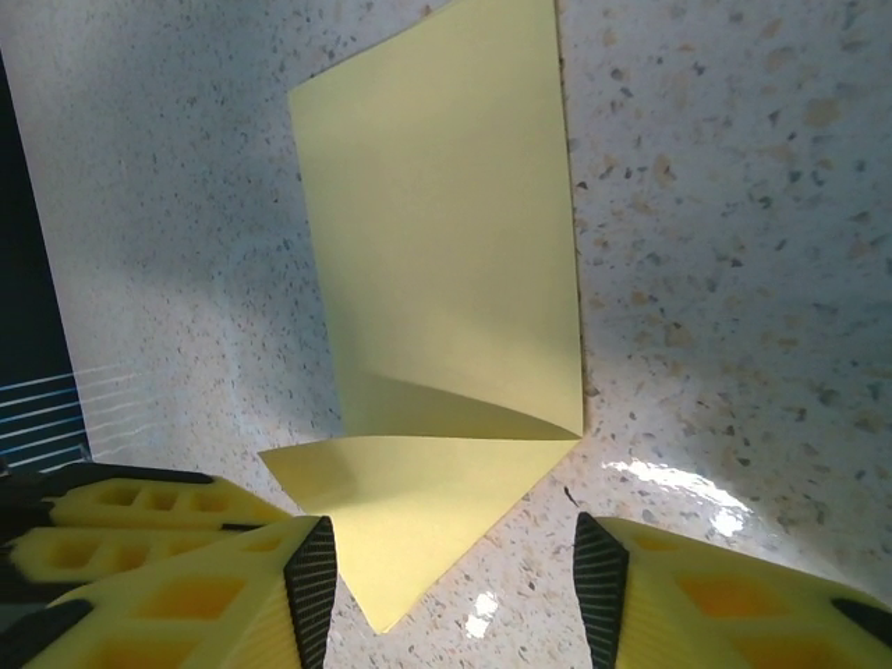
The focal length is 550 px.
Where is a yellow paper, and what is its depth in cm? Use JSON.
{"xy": [432, 140], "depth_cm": 13.4}
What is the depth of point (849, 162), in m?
0.076
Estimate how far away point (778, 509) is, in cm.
9.3
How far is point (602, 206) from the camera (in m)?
0.105
